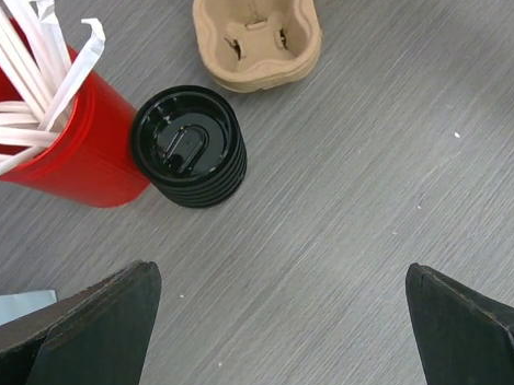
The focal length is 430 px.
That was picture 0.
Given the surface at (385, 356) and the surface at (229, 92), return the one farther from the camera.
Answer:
the surface at (229, 92)
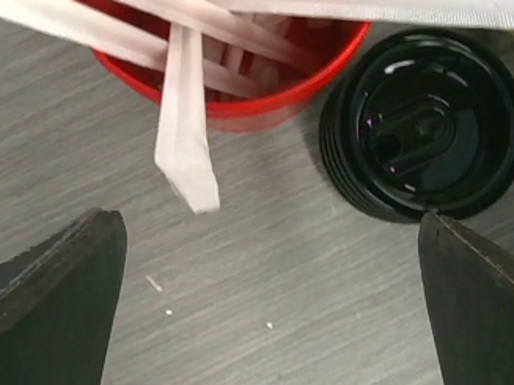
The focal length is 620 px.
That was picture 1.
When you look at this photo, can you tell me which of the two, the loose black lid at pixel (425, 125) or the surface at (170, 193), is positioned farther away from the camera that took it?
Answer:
the surface at (170, 193)
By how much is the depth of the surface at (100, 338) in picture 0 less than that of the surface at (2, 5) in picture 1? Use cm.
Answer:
4.4 centimetres
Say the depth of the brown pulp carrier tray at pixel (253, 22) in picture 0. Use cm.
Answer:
42.6 centimetres
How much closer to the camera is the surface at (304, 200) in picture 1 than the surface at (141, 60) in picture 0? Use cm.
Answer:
11.6 centimetres
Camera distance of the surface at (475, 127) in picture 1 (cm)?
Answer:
28.2 centimetres
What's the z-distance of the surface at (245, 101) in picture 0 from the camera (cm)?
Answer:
43.6 centimetres
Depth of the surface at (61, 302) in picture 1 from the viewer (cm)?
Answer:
11.0 centimetres
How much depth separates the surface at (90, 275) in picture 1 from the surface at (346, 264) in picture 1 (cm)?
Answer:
21.7 centimetres
